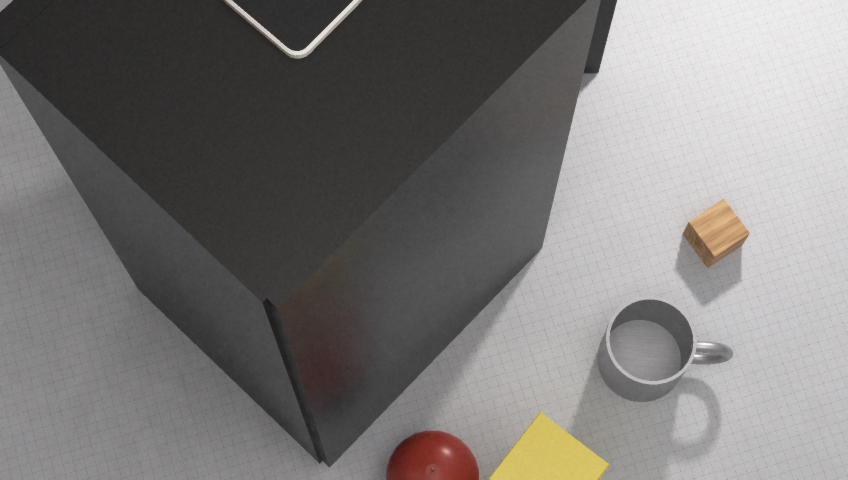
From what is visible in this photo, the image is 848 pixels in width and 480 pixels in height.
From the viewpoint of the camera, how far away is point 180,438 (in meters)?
1.525

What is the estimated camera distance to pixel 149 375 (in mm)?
1541

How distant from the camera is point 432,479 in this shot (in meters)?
1.441

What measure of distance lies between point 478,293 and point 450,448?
0.135 m

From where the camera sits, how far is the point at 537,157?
1253mm

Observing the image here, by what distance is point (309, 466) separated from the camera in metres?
1.518

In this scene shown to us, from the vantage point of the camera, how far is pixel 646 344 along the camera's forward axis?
1.546 meters

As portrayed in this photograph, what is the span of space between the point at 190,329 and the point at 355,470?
0.638 ft

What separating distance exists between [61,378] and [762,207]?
0.658m

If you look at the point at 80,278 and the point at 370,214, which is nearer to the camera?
the point at 370,214

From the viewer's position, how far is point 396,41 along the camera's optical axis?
102.0 cm

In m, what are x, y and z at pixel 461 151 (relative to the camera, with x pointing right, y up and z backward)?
(0.023, 0.054, -1.052)

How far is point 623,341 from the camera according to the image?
1547mm

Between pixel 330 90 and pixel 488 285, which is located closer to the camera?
pixel 330 90

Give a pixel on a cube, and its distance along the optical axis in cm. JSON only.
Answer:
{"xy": [715, 233], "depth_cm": 153.9}

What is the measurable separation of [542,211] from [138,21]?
50.3 centimetres

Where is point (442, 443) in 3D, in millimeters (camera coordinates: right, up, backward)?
(16, -172, -1456)

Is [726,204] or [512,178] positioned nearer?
[512,178]
